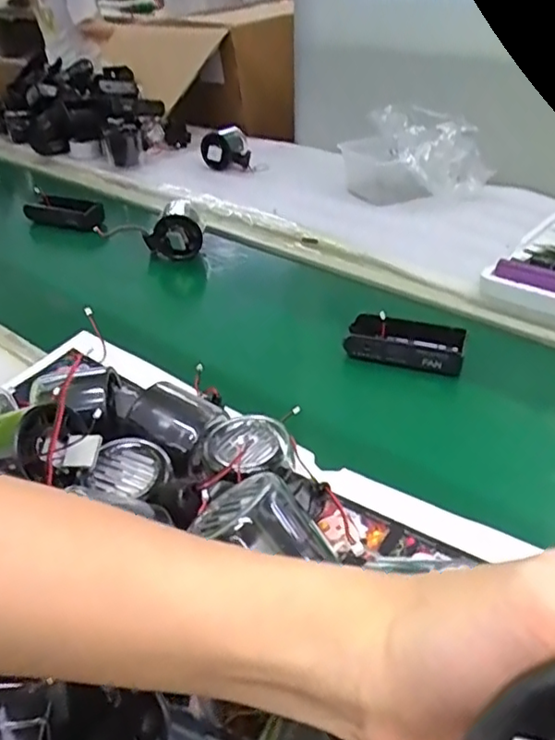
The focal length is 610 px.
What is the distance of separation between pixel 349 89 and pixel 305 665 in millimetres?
1040

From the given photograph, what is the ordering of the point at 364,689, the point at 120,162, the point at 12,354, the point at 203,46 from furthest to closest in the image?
the point at 203,46 → the point at 120,162 → the point at 12,354 → the point at 364,689

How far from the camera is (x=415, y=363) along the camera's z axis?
53.2 cm

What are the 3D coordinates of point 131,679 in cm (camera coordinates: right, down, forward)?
(-4.1, 8.6, 17.0)

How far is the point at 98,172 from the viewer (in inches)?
39.60

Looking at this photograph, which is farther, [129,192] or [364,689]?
[129,192]

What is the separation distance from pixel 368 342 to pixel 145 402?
21.9 cm

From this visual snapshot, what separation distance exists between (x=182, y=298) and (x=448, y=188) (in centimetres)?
37.8

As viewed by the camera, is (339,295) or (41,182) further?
(41,182)

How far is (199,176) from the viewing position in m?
0.99

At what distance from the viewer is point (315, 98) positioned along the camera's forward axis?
3.310 feet

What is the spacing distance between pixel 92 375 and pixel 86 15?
6.520 ft

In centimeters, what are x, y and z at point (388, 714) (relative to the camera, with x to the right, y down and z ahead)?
(2.6, 8.0, 14.1)

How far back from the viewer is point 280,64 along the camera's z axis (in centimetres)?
110.7

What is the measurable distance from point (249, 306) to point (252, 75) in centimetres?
51.8

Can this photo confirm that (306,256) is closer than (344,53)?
Yes

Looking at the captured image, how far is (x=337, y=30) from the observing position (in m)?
0.94

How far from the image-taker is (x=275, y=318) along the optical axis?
837mm

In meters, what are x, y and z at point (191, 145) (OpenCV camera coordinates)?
(-0.143, -0.375, 1.012)

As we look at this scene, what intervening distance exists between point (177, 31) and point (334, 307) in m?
0.52

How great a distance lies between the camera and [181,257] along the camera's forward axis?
71.9 centimetres

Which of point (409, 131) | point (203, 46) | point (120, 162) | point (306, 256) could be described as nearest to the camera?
point (306, 256)

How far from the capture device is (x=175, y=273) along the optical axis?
2.373 ft
